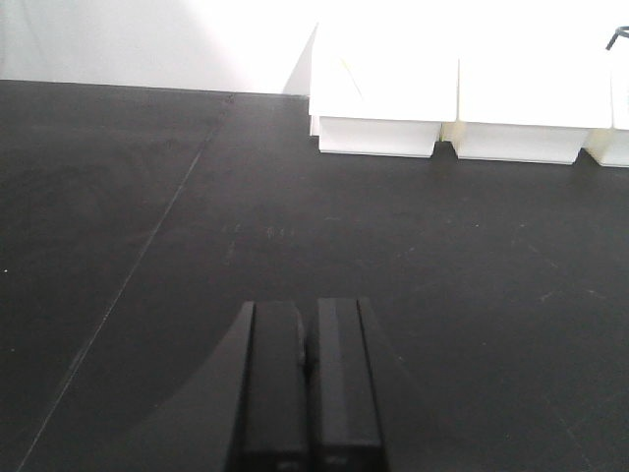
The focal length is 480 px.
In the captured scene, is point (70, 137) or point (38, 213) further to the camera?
point (70, 137)

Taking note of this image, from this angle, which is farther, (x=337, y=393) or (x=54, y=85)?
(x=54, y=85)

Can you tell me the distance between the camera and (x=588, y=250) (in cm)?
41.2

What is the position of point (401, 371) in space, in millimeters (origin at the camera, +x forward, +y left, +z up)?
(87, -18, -28)

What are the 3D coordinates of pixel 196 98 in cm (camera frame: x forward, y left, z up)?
(70.2, 15.6, 16.5)

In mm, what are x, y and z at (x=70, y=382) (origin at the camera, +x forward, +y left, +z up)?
(282, 135, -98)

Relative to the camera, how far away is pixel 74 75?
74.5 cm

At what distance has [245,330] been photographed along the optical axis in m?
0.100

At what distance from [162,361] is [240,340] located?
22.3 centimetres

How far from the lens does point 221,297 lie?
0.347 meters

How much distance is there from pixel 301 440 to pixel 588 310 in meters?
0.345

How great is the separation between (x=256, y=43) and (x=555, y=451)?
618mm

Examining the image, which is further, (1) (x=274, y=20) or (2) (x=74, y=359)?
(1) (x=274, y=20)

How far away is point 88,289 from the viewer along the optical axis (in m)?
0.349

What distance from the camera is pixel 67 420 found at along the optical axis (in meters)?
0.261

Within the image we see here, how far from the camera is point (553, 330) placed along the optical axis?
33.2 cm

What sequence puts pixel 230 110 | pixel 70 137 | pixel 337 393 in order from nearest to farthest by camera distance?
pixel 337 393 < pixel 70 137 < pixel 230 110

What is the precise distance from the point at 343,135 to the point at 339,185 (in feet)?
0.255

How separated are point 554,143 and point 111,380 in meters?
0.487

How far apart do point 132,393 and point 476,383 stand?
0.201 metres

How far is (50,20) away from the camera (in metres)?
0.704

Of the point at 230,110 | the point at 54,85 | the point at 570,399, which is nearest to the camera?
the point at 570,399

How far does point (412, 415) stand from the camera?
0.247 feet
